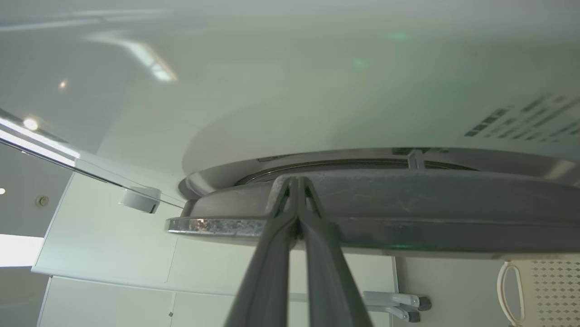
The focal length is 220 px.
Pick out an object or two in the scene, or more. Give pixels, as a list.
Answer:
- washing machine door (453, 204)

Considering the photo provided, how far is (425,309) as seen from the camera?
0.799 metres

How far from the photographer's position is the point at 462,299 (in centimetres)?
65.7
